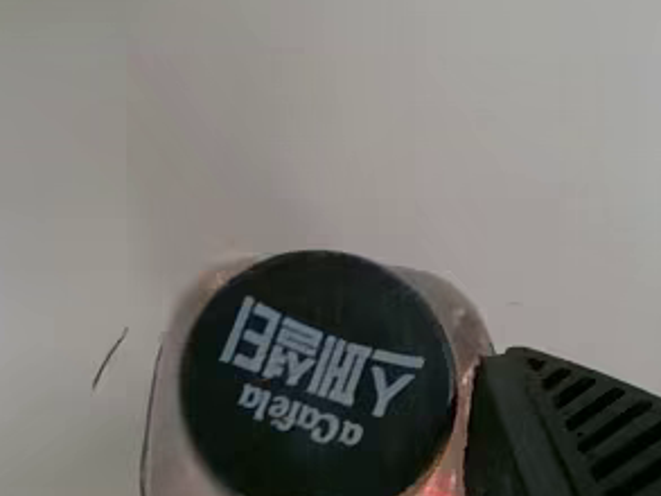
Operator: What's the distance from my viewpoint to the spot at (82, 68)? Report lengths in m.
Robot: 0.321 metres
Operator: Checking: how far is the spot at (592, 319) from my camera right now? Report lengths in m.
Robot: 0.294 metres
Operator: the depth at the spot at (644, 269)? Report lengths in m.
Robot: 0.300 metres
